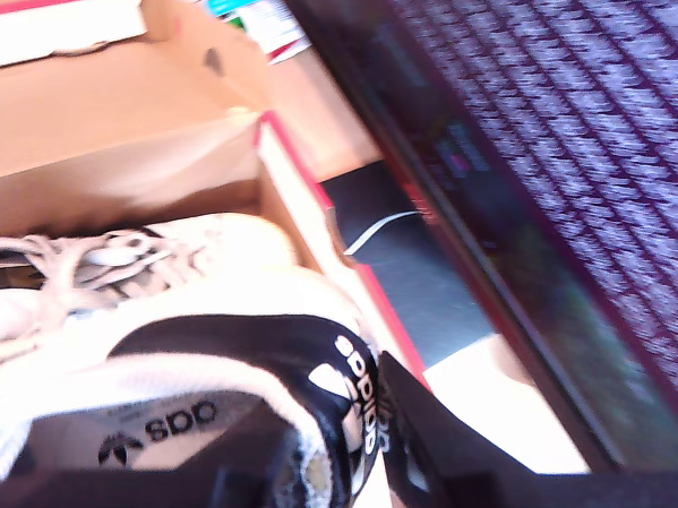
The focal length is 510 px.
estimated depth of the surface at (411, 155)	12.9 inches
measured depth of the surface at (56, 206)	12.1 inches
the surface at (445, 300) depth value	16.9 inches
